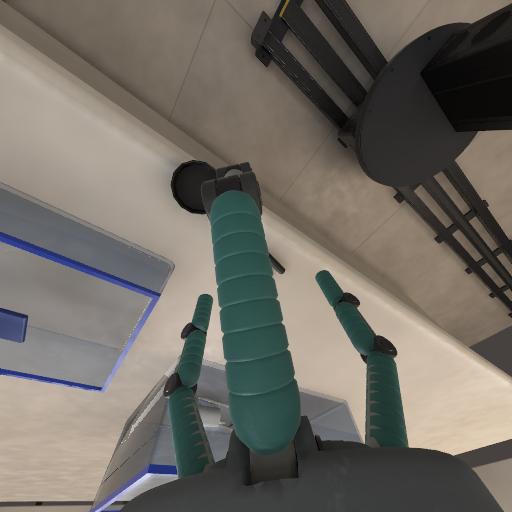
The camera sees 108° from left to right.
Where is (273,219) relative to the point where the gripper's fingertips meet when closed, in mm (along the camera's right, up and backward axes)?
(20, 46, -43)

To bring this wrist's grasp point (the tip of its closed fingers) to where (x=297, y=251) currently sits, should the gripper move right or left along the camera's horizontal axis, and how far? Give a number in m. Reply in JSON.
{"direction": "right", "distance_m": 0.052}

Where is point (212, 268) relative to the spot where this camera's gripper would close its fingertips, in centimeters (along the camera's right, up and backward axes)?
(-5.7, -1.3, -6.3)

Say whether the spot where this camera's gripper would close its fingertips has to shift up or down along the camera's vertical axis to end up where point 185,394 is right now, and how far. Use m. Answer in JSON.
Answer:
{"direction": "down", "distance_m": 0.085}

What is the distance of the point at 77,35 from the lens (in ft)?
2.083

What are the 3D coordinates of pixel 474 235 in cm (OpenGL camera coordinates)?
(136.0, 12.8, -115.4)

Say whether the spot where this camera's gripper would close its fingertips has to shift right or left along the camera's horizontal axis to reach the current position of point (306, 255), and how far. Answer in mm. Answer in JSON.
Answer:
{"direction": "right", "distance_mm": 64}

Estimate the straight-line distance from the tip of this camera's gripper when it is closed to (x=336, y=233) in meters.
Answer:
1.060

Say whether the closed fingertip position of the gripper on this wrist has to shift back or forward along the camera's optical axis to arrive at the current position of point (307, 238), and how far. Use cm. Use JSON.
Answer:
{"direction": "forward", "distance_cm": 7.5}

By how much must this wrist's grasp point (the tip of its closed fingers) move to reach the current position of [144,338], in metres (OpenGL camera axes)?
(-0.183, -0.132, -0.127)

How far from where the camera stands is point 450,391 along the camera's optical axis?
510mm

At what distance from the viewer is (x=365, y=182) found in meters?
0.964

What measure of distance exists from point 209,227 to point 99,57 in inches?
37.97

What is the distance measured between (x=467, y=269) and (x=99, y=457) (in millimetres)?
2216

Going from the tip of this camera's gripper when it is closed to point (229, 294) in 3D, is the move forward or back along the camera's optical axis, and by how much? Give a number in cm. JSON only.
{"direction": "back", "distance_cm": 13.2}

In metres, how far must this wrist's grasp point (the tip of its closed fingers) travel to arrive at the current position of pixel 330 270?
0.130

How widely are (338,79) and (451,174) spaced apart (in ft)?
2.457

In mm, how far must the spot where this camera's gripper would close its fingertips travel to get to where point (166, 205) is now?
111

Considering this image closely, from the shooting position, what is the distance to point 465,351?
40.7 centimetres

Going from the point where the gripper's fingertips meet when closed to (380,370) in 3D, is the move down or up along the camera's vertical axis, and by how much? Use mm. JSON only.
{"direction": "down", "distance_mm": 62}
